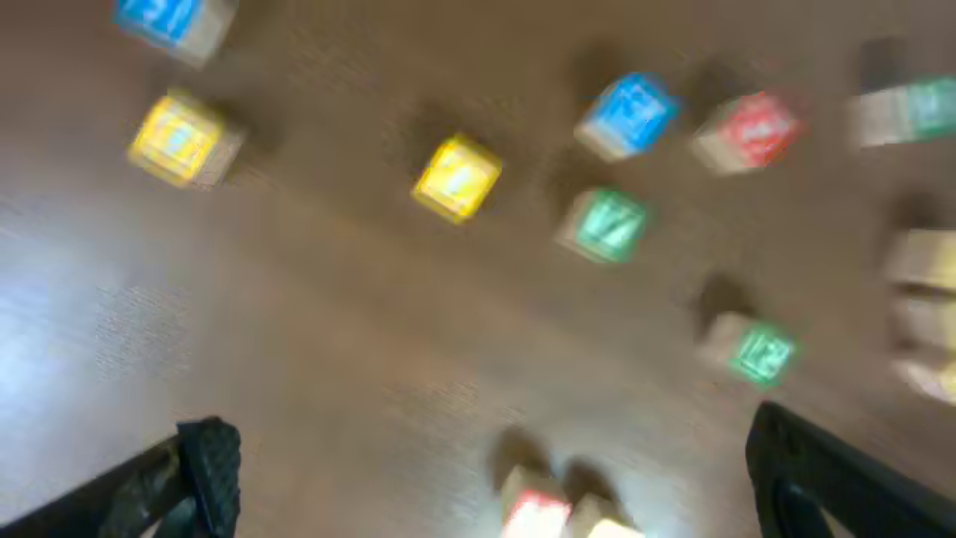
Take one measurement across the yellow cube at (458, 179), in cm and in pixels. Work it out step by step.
Real span ~ 3.2 cm
Endpoints: (431, 162), (484, 196)
Span in pixels = sqrt((484 - 431)**2 + (196 - 162)**2) = 63 px
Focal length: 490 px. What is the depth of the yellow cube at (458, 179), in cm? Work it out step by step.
Depth = focal length * real span / span in pixels = 490 * 3.2 / 63 = 24.9 cm
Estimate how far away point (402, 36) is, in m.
0.268
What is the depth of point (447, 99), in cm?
27.4
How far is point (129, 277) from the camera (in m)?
0.270
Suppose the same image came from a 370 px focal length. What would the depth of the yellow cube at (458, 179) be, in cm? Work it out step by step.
Depth = focal length * real span / span in pixels = 370 * 3.2 / 63 = 18.8 cm
